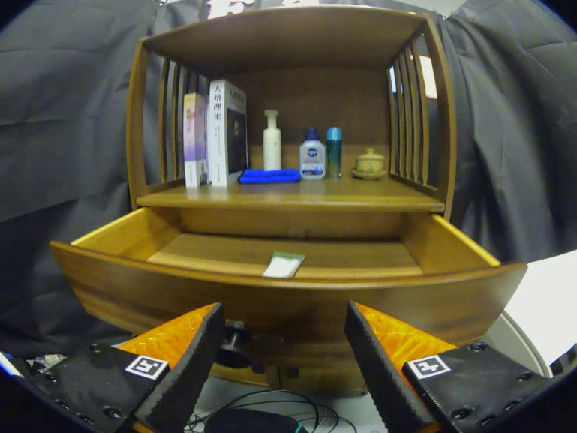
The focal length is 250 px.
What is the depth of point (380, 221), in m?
0.477
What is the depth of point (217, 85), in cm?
45.9
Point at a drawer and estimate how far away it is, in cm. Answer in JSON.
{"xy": [149, 270], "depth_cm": 17.2}
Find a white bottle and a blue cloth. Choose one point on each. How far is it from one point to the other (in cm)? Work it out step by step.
White bottle: pixel (272, 133), depth ≈ 57.8 cm
Blue cloth: pixel (252, 176), depth ≈ 53.8 cm
Gap in the image plane ≈ 13.6 cm
Depth gap = 57.8 - 53.8 = 4.0 cm
Total distance = sqrt(gap in the image plane^2 + depth gap^2) = sqrt(13.6^2 + 4.0^2) = 14.2 cm
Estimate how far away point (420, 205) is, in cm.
32.8
